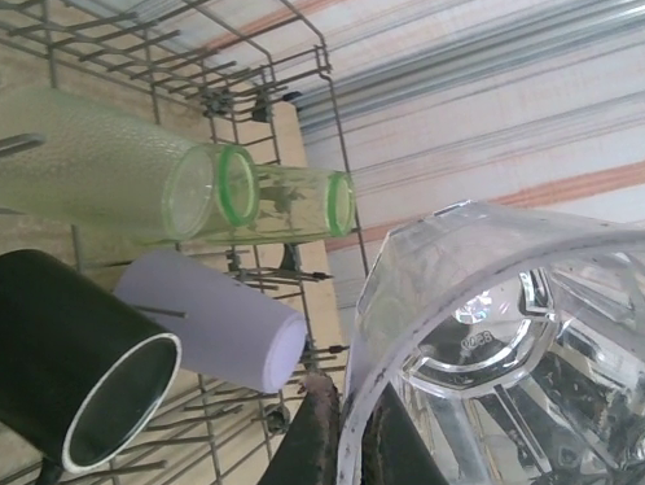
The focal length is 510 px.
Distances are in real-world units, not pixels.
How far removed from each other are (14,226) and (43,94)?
11.5cm

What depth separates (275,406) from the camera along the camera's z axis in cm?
58.7

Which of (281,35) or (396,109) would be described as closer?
(281,35)

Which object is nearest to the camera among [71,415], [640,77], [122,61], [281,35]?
[71,415]

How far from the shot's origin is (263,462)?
576 mm

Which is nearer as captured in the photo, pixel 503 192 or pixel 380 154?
pixel 503 192

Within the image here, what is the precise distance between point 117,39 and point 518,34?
60.4 centimetres

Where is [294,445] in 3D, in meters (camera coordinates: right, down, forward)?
(-0.004, 0.027, 0.069)

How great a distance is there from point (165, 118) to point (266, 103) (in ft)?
0.389

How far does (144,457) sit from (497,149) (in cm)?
68.0

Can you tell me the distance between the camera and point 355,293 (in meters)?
0.925

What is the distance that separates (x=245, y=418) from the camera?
1.828 feet

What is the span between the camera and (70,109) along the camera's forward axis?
11.04 inches

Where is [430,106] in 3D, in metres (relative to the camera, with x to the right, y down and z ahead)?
(0.188, -0.235, 0.861)

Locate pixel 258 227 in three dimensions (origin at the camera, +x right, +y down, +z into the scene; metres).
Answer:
(-0.058, -0.014, 0.464)

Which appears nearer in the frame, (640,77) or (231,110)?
(231,110)

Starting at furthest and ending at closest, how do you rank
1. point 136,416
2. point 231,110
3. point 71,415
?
point 231,110 → point 136,416 → point 71,415

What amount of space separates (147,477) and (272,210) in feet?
0.798

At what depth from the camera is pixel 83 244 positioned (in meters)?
0.379

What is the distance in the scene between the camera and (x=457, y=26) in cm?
74.3

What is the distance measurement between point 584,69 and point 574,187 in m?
0.187

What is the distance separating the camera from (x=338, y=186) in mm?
444

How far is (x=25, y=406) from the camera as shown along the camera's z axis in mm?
240
